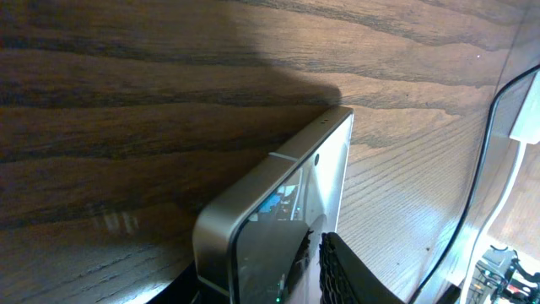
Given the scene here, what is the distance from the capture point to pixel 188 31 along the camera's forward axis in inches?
2.46

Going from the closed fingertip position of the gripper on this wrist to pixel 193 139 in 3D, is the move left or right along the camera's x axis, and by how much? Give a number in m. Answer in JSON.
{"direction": "left", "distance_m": 0.020}

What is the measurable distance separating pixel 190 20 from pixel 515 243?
0.993m

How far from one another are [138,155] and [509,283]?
2525 millimetres

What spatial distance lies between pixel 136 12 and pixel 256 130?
0.044m

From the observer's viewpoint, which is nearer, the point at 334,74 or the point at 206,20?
the point at 206,20

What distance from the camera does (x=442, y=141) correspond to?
0.640 feet

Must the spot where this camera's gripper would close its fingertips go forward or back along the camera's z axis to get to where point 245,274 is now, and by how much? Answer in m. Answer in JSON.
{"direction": "back", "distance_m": 0.032}

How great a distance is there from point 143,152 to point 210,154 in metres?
0.018

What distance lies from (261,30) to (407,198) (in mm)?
167

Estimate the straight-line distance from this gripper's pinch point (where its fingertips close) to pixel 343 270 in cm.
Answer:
3.2

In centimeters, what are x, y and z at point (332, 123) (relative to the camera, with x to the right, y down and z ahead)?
(2.1, -1.0, 9.4)

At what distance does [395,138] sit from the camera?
14.7 cm

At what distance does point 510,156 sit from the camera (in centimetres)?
40.0

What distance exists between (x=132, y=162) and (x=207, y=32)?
36mm

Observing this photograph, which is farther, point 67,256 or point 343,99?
point 343,99

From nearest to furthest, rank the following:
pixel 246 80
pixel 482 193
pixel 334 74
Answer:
pixel 246 80 < pixel 334 74 < pixel 482 193

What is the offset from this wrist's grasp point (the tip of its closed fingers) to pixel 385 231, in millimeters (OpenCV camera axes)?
(79, 21, 94)

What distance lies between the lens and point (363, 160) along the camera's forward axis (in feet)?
0.439

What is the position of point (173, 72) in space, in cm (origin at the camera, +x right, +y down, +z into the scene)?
(-2.3, -1.9, 6.4)

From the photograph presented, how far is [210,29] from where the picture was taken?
0.065 m

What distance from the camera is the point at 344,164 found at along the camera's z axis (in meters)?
0.110

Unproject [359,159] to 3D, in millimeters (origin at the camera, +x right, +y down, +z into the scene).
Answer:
(41, 3, 131)

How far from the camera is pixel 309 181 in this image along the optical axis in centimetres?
8.4

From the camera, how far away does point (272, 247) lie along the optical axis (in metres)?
0.072

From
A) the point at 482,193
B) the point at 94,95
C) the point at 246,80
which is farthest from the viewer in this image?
the point at 482,193
